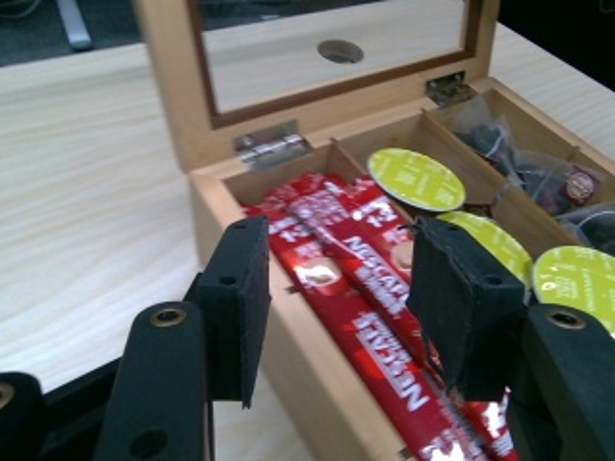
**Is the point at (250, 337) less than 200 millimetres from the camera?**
Yes

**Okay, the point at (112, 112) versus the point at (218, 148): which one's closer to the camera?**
The point at (218, 148)

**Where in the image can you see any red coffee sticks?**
(362, 289)

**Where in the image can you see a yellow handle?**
I don't see the yellow handle anywhere in the frame.

